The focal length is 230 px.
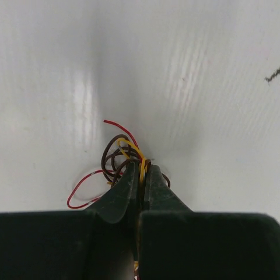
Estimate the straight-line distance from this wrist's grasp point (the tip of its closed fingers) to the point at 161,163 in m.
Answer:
0.02

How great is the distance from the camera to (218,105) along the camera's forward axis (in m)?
0.14

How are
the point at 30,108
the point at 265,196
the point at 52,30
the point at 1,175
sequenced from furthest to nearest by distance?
the point at 265,196, the point at 1,175, the point at 30,108, the point at 52,30

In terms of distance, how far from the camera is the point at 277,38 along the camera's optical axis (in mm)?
124

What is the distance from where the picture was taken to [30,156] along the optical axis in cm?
15.4

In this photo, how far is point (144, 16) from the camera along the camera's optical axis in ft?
0.38

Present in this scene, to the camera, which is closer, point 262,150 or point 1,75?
point 1,75

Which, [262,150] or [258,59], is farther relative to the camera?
[262,150]

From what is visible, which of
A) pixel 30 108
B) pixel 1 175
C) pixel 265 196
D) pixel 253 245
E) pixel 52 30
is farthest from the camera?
pixel 265 196

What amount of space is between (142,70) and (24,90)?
0.07 meters

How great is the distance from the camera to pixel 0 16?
0.11 meters

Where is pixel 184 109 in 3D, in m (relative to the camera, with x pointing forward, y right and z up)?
(0.143, 0.028, 0.019)

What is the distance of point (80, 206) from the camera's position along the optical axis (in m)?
0.18

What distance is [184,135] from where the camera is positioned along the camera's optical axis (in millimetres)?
152

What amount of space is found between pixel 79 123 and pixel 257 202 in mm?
161

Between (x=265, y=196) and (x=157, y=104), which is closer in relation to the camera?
(x=157, y=104)

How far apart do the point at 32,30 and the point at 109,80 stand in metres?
0.04

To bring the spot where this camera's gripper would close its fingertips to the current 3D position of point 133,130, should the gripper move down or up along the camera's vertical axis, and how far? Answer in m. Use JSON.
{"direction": "up", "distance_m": 0.024}

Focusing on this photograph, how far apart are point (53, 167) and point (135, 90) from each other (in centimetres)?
7.8

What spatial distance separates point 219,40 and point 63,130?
10.6cm

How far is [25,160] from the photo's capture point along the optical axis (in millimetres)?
156

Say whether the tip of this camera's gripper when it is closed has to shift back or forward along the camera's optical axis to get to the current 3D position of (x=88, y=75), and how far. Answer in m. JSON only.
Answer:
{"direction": "back", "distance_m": 0.020}

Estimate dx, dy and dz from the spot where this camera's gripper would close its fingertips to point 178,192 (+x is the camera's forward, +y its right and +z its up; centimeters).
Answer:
(2.9, 2.7, -2.3)

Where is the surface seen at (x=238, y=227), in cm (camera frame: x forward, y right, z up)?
(3.1, 1.4, -1.3)

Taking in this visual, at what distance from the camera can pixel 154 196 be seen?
0.09 metres

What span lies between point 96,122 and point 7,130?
2.14 inches

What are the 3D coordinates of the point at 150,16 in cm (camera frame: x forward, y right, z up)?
(11.7, 0.6, 6.3)
